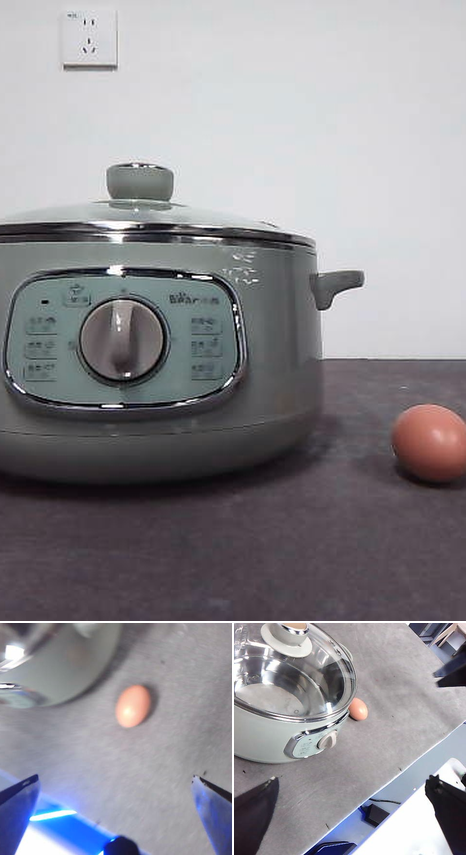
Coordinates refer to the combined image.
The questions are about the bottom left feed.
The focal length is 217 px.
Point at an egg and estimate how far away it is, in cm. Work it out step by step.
Position in the image: (133, 705)
Edges: (133, 686), (133, 726)
Apparent size = 726 - 686 = 40 px
True size ≈ 5.5 cm
Depth = focal length * true size / apparent size = 217 * 5.5 / 40 = 29.8 cm
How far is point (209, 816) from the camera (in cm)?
10.9
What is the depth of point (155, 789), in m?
0.297
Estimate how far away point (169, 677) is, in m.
0.313
